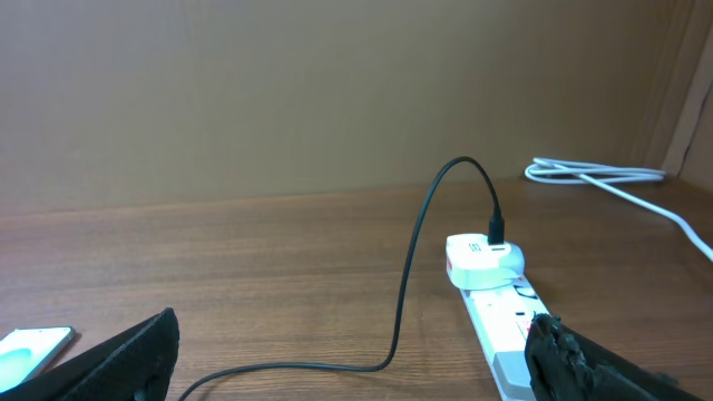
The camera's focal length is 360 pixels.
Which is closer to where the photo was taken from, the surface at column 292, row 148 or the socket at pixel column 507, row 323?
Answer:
the socket at pixel column 507, row 323
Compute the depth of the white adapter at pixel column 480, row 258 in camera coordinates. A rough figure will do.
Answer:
about 33 centimetres
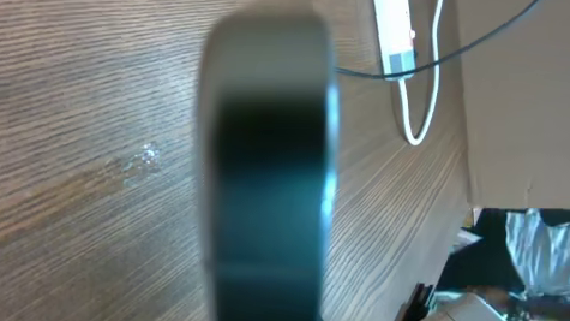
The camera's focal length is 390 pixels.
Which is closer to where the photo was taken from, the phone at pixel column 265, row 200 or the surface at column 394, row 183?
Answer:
the phone at pixel column 265, row 200
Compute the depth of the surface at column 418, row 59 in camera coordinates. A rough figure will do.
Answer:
about 57 centimetres
